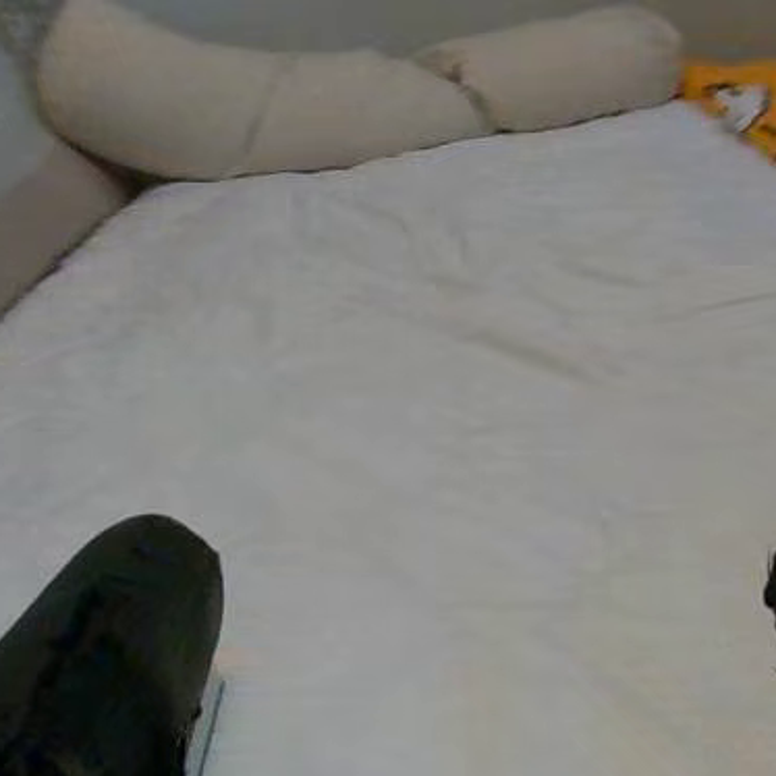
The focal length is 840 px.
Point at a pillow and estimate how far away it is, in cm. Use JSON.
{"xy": [563, 71], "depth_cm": 100.6}
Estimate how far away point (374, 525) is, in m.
0.431
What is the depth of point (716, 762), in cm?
29.4
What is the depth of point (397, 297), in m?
0.668
